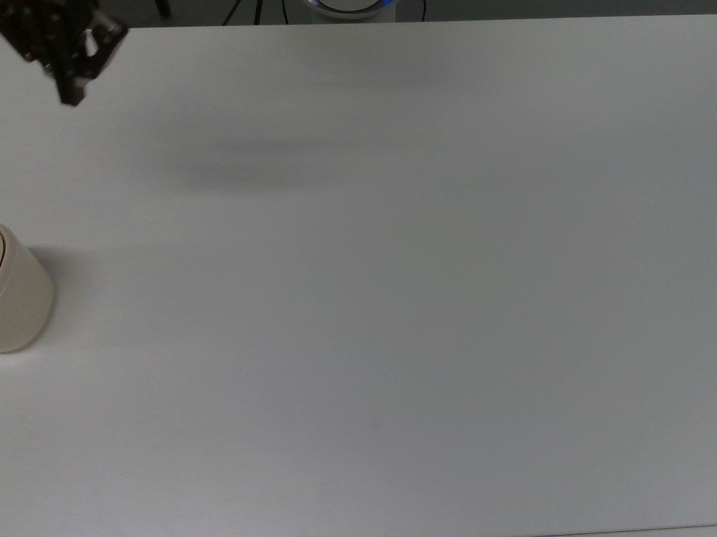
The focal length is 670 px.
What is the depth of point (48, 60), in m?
0.615
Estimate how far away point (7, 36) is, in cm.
60.4
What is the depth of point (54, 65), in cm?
62.0
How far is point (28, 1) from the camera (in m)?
0.573
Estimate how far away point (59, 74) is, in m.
0.631
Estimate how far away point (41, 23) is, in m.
0.587
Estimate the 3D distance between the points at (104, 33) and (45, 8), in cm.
5.0
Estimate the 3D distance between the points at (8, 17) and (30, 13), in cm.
3.9
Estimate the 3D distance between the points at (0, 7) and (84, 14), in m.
0.087
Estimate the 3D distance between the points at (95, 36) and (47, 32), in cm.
4.3
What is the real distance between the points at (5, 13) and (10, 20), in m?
0.011
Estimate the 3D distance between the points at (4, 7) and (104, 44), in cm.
9.6
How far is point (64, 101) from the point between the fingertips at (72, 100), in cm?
1.1
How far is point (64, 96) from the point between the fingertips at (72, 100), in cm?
1.2
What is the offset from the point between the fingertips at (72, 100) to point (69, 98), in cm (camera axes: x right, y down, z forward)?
0.5, 0.2, -1.6
